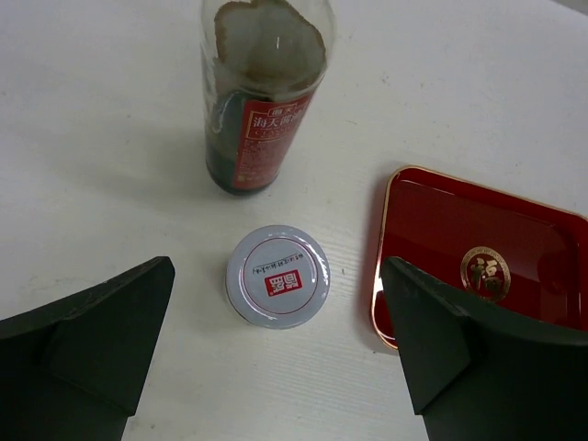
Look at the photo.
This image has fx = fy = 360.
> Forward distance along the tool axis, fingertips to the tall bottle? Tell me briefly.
It's 8.0 centimetres.
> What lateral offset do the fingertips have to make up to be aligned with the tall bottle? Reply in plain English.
0.4 centimetres to the left to line up with the tall bottle.
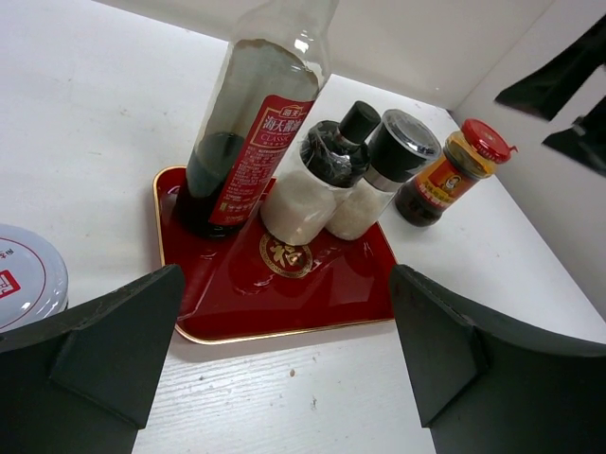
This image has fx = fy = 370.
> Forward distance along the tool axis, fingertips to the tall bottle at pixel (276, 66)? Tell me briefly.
It's 12.2 centimetres.
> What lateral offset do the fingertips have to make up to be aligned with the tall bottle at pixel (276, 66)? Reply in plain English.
0.6 centimetres to the left to line up with the tall bottle at pixel (276, 66).
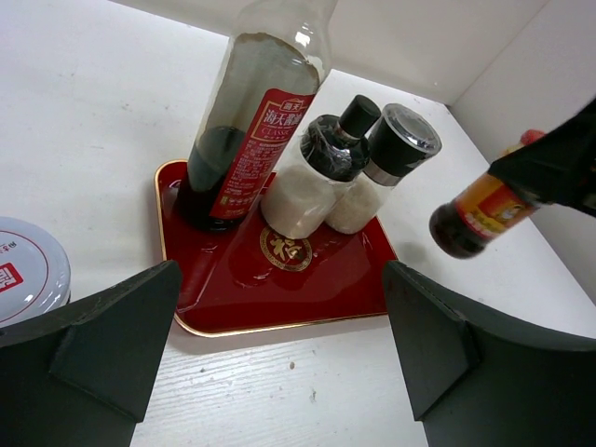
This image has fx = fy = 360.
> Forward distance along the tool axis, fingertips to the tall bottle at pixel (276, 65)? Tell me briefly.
It's 11.9 centimetres.
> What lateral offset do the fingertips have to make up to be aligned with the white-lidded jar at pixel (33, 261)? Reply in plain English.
10.6 centimetres to the left to line up with the white-lidded jar at pixel (33, 261).
